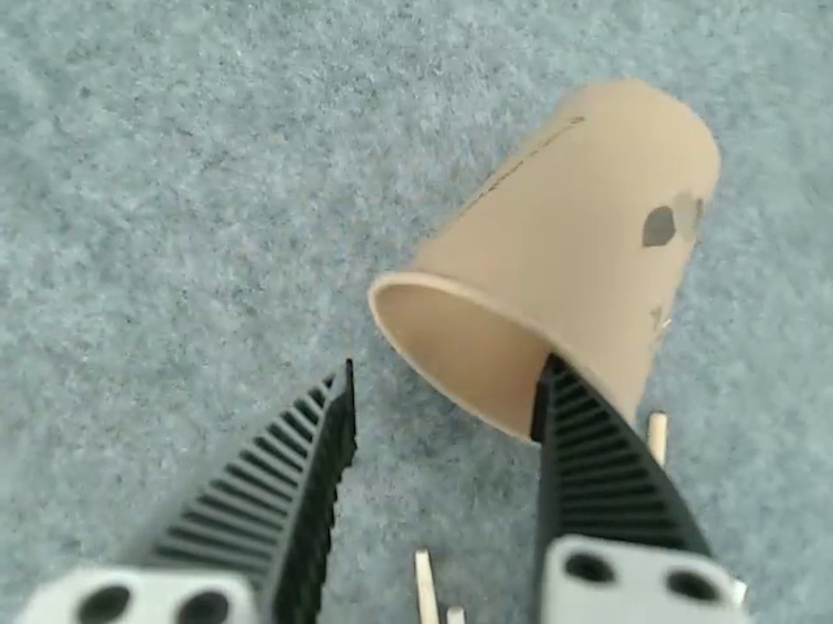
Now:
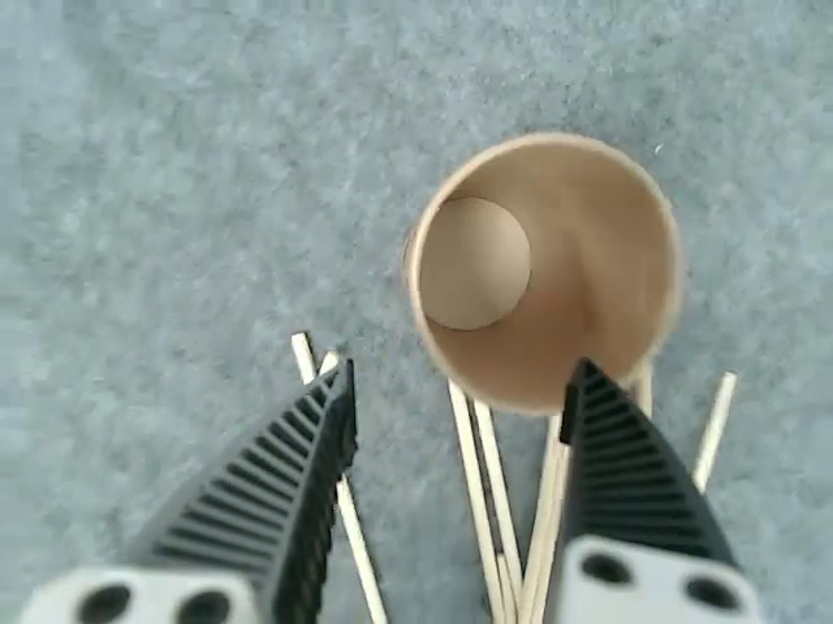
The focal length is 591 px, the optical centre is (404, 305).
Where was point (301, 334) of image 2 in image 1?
hidden
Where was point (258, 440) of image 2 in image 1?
on the gripper
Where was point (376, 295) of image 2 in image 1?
hidden
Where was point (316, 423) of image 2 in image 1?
on the gripper
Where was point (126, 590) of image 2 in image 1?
on the gripper
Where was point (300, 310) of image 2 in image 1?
hidden
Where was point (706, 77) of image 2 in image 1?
[717, 249]
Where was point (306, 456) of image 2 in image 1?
on the gripper
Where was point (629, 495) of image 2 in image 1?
on the gripper
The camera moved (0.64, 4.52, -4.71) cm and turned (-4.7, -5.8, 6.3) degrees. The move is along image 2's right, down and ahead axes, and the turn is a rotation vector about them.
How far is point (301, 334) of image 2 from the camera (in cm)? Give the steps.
Match in image 1: hidden, so can't triangulate
Depth by eye: about 23.6 cm
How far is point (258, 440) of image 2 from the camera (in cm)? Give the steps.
Match in image 1: it moves with the camera, so can't triangulate
Depth by eye: about 10.4 cm
